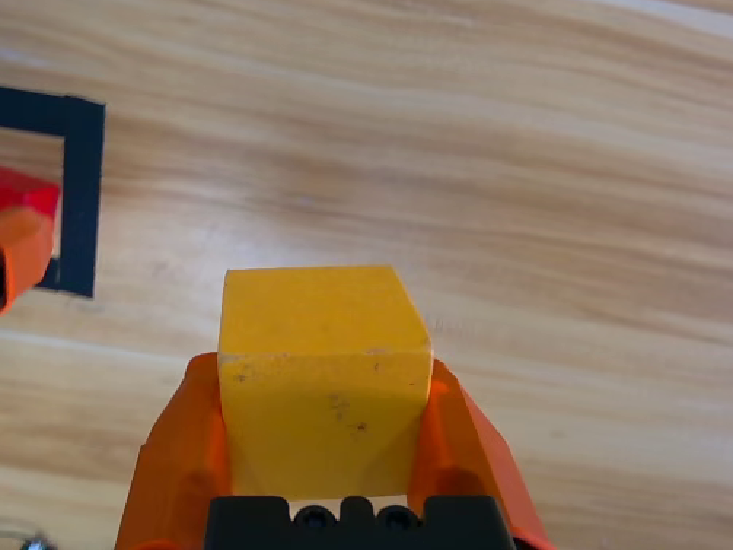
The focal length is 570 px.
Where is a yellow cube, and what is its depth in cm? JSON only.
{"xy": [325, 358], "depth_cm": 11.7}
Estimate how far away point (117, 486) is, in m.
0.361
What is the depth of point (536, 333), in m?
0.324
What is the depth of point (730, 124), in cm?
28.2
